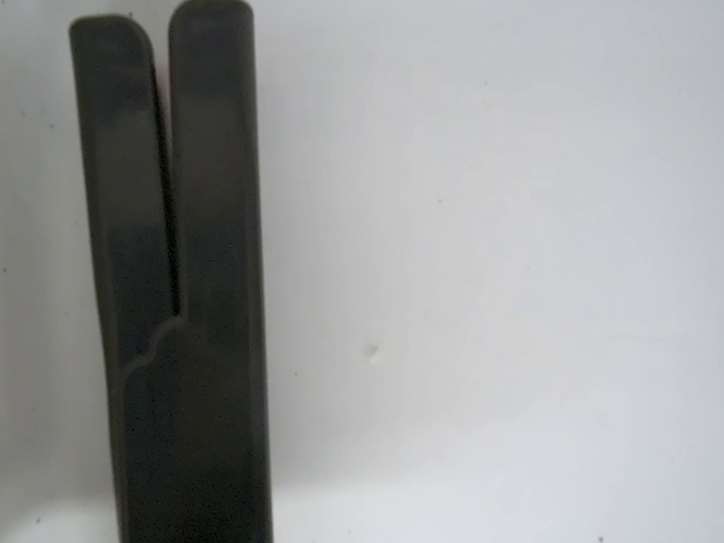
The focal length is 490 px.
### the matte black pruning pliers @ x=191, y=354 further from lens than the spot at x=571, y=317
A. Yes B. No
B

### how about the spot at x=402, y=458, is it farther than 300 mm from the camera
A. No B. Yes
A

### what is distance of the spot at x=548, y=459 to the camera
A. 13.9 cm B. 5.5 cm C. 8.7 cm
A

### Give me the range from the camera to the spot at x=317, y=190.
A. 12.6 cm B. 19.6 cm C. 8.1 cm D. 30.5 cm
A

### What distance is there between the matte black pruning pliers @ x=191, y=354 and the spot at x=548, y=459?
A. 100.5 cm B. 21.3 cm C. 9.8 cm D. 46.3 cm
C

